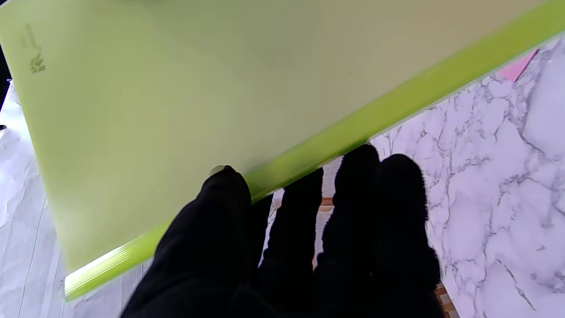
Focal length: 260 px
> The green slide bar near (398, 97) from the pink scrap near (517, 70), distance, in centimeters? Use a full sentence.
The distance separating the green slide bar near (398, 97) and the pink scrap near (517, 70) is roughly 19.1 centimeters.
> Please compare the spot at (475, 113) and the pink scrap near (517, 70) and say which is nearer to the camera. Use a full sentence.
Between the spot at (475, 113) and the pink scrap near (517, 70), the one that comes first in depth is the pink scrap near (517, 70).
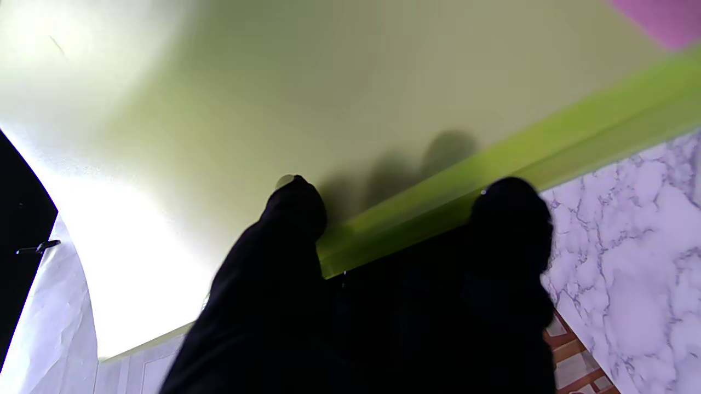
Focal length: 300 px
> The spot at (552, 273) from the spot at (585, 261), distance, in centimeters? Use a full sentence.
The distance separating the spot at (552, 273) and the spot at (585, 261) is roughly 7.2 centimeters.
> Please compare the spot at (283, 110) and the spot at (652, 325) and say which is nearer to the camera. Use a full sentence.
Between the spot at (283, 110) and the spot at (652, 325), the one that comes first in depth is the spot at (283, 110).
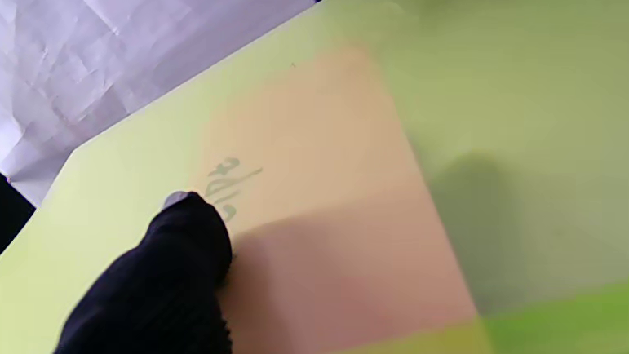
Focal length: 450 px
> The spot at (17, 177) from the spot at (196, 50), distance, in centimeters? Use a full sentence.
The distance separating the spot at (17, 177) and the spot at (196, 50) is roughly 47.9 centimeters.
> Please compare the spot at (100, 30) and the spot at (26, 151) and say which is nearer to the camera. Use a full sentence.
Between the spot at (100, 30) and the spot at (26, 151), the one that comes first in depth is the spot at (100, 30).
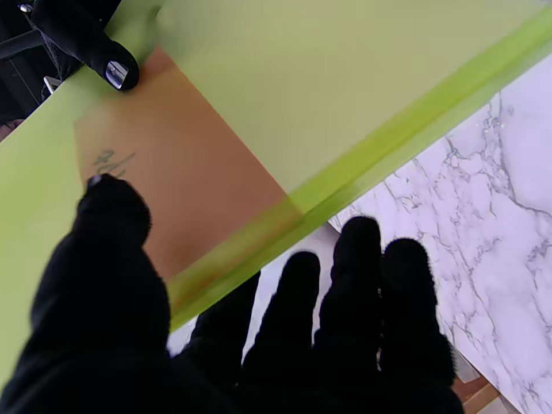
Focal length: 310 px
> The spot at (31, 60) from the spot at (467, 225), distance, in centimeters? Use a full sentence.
The distance separating the spot at (31, 60) and the spot at (467, 225) is roughly 619.5 centimeters.
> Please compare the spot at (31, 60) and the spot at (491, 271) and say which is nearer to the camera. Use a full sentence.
Between the spot at (31, 60) and the spot at (491, 271), the one that comes first in depth is the spot at (491, 271).
